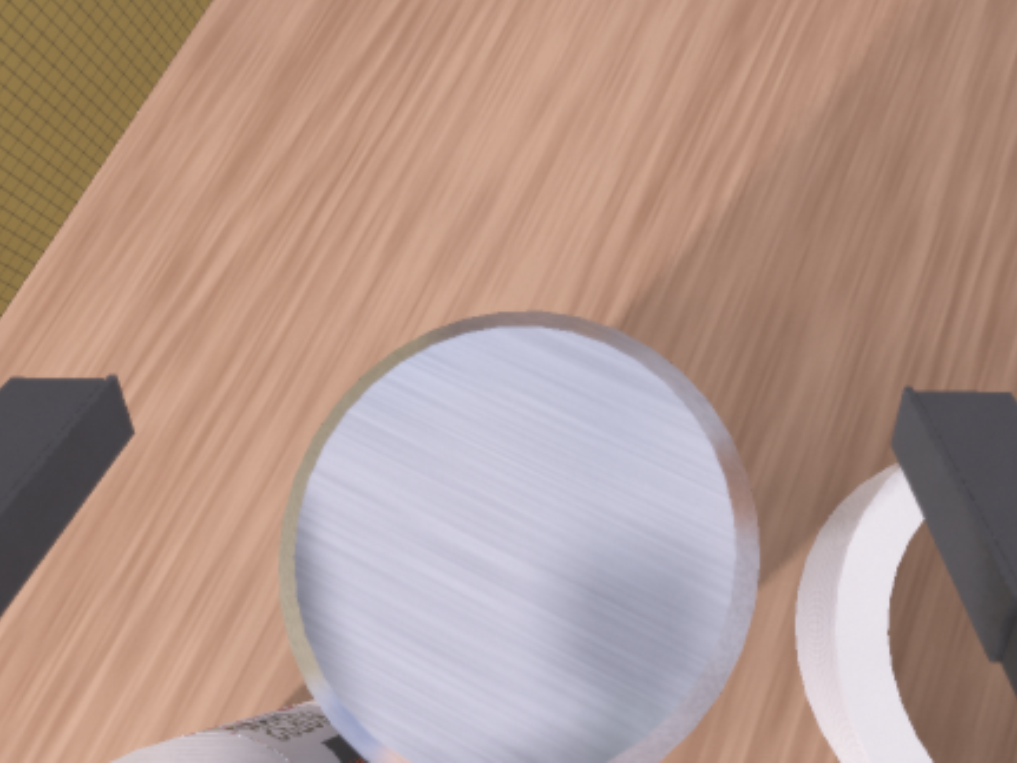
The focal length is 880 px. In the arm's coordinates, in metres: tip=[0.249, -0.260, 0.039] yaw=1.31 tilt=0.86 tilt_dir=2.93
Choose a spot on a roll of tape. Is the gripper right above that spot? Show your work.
Roll of tape: pixel (878, 535)
Going straight down, the gripper lands at: (530, 443)
Offset right in the image ≈ 0.068 m
Offset up in the image ≈ -0.008 m
Image right, in the arm's axes = (cos(yaw), sin(yaw)) = (cos(1.31), sin(1.31)) = (0.258, 0.966)
Image up, in the arm's axes = (-sin(yaw), cos(yaw)) = (-0.966, 0.258)
Move = offset right × image right + offset up × image up = 0.068 × (0.258, 0.966) + (-0.008) × (-0.966, 0.258) = (0.025, 0.064) m
Goal = tip + move = (0.249, -0.260) + (0.025, 0.064) = (0.274, -0.196) m
Distance to move = √(0.025² + 0.064²) = 0.069 m
Lined up (within 0.02 m)? 0.069 ≥ 0.02, so no
